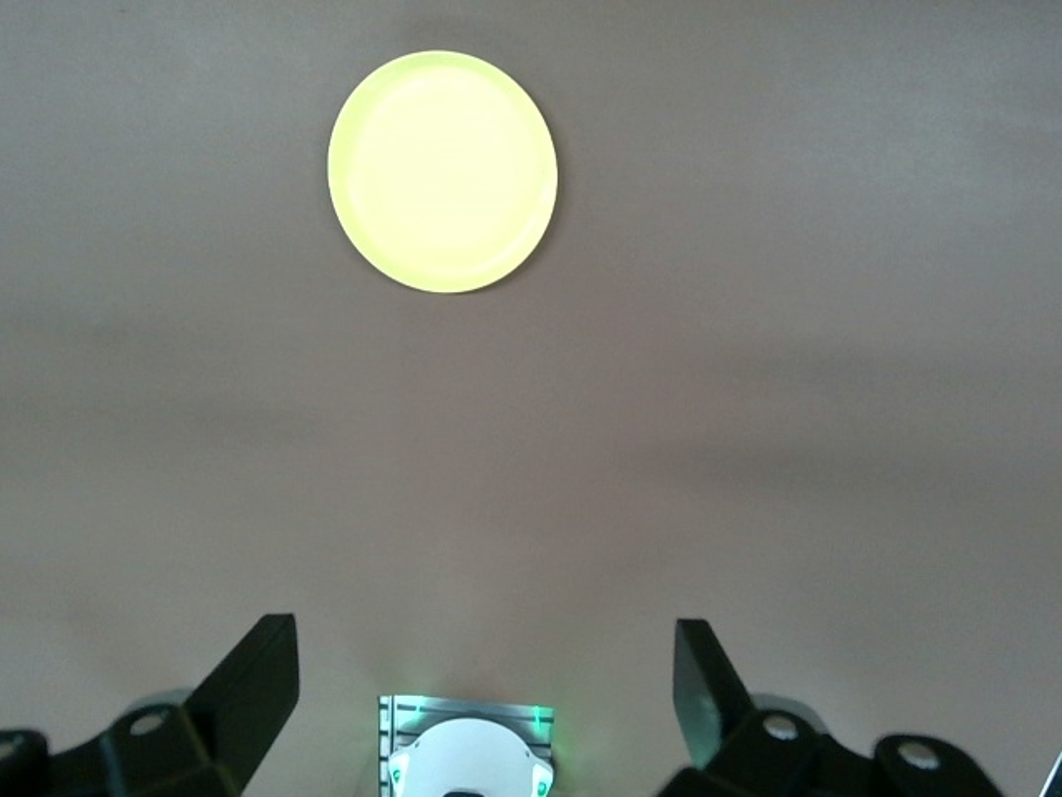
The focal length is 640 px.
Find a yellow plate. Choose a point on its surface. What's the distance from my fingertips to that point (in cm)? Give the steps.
Where the fingertips would meet: pixel (492, 635), depth: about 16.4 cm
Yellow plate: pixel (440, 150), depth: about 52.0 cm
Ahead = object depth - fingertip depth = 52.0 - 16.4 = 35.6 cm
Right of the fingertips: about -6.6 cm
Down from the fingertips: about -26.3 cm
Total distance = sqrt(ahead^2 + right^2 + down^2) = sqrt(35.6^2 + (-6.6)^2 + (-26.3)^2) = 44.8 cm
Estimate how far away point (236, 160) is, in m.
0.529
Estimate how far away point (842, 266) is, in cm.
54.6
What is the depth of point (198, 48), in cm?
50.2
